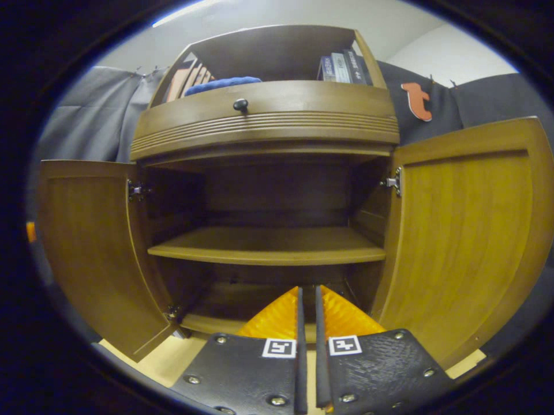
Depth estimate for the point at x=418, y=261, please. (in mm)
204 mm
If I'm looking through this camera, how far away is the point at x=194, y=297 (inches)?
20 in
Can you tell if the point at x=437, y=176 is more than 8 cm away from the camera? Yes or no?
yes
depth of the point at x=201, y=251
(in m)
0.37 m
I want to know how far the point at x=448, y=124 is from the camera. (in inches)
22 in
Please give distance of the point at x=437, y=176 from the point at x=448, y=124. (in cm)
91 cm
